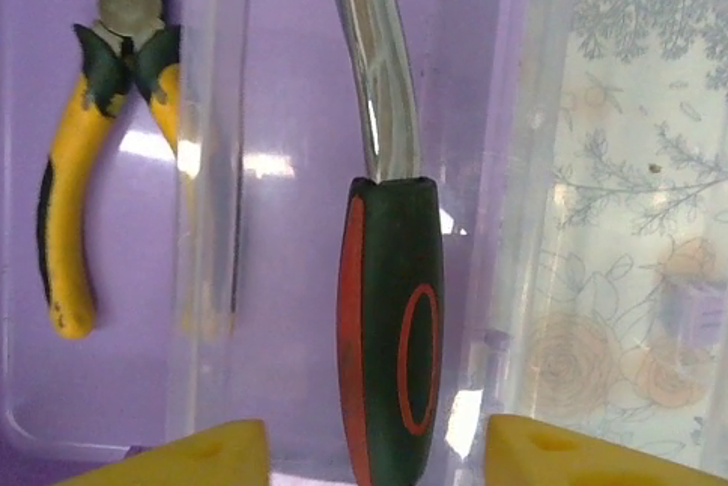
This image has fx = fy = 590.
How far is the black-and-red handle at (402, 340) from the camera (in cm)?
11.3
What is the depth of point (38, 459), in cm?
19.7
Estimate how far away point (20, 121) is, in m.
0.185
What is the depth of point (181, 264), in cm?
19.4
